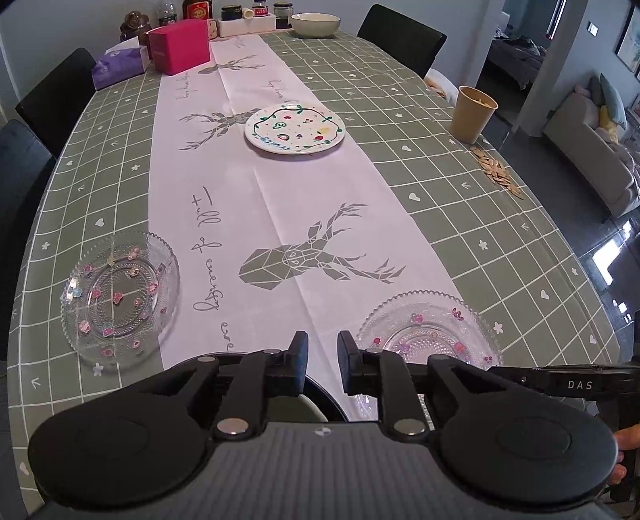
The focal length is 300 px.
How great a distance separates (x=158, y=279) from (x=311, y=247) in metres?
0.163

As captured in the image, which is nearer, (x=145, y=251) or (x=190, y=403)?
(x=190, y=403)

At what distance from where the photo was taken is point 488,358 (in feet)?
0.822

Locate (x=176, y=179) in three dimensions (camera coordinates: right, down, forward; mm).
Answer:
(-191, -108, 357)

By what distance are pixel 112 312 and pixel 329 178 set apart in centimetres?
29.7

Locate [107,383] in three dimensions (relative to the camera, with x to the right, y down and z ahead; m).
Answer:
(-0.199, 0.114, 0.212)

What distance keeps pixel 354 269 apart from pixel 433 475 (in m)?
0.261

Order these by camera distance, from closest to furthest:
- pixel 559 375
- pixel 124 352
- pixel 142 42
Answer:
pixel 559 375, pixel 124 352, pixel 142 42

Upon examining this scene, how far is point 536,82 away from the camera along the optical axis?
1.607 m

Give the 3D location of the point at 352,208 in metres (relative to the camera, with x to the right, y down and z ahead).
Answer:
(0.038, -0.061, 0.347)

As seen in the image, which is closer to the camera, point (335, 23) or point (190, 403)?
point (190, 403)

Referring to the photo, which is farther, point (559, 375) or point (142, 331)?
point (142, 331)

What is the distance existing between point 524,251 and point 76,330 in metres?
0.546

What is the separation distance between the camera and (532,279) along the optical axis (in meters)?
0.312

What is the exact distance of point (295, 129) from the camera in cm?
42.1

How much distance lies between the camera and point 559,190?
5.333ft

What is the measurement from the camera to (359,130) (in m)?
0.441

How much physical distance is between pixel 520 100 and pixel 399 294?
11.531 ft

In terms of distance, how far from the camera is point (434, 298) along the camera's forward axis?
0.944 ft

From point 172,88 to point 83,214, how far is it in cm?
36.9

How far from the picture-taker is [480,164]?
428mm

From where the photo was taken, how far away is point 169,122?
17.18 inches

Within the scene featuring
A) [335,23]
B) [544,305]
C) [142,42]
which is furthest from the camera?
[335,23]
